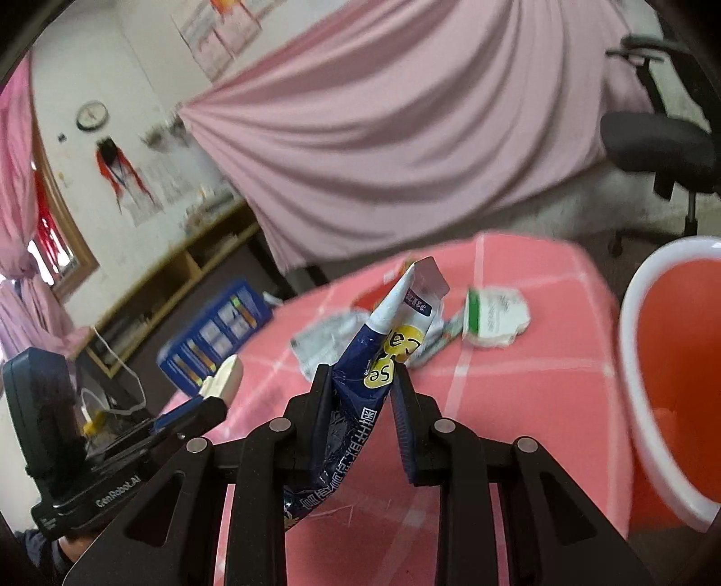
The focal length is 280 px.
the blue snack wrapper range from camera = 110 mm
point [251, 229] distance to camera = 1161 mm
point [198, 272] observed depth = 922 mm
